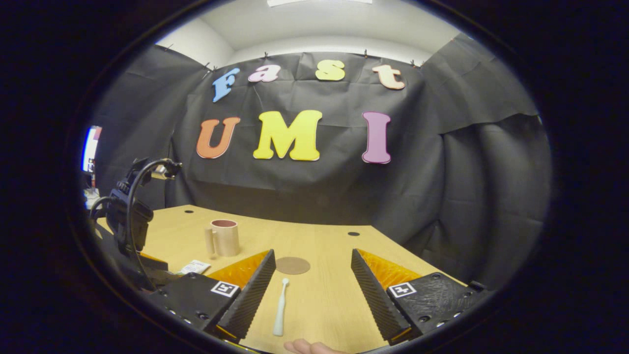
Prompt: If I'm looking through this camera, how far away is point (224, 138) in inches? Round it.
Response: 32 inches

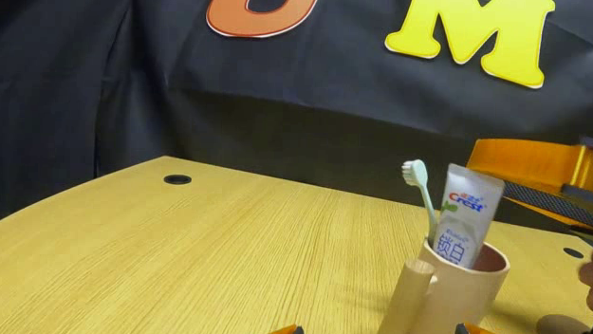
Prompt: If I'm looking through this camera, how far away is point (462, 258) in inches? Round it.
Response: 6 inches

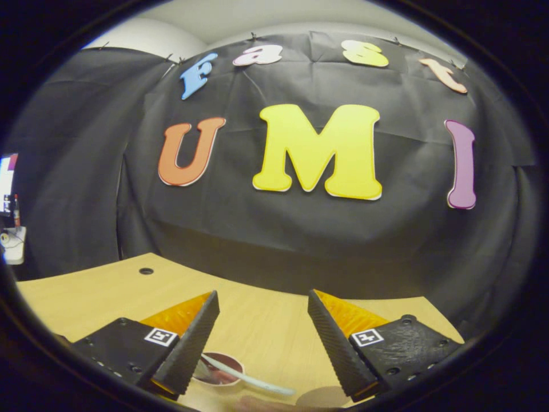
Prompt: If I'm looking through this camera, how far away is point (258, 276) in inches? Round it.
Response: 20 inches

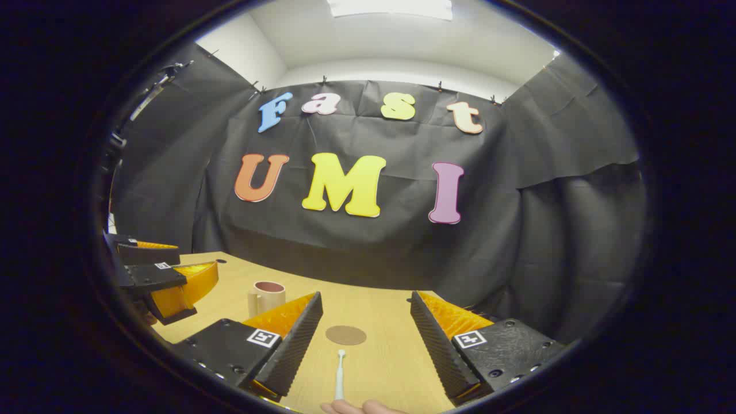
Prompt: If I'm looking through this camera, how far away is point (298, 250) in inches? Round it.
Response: 30 inches

